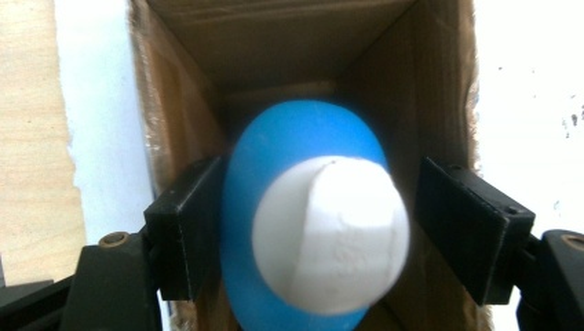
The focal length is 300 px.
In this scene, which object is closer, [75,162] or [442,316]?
[442,316]

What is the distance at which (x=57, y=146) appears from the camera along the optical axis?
0.249 m

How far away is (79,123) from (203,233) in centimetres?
23.3

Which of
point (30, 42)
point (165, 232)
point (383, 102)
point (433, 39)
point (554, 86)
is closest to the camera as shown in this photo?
point (165, 232)

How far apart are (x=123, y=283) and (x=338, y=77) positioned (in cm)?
20.3

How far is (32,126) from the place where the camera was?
248 mm

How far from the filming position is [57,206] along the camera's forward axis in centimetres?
25.1

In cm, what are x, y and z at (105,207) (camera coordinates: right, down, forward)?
(-15.5, 3.5, 24.7)

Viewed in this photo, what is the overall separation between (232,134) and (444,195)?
0.183 metres

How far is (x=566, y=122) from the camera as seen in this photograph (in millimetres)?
271

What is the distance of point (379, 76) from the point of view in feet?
0.503

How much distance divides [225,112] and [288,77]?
0.053 metres

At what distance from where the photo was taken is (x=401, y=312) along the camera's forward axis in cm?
15.7

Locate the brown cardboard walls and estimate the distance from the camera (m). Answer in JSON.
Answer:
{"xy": [171, 124], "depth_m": 0.096}

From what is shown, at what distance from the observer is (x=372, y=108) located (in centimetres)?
16.9

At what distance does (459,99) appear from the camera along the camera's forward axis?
0.097m

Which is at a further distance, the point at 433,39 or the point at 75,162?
the point at 75,162

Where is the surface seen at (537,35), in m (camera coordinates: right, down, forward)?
(0.221, -0.117, 0.267)

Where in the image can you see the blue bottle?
(303, 207)
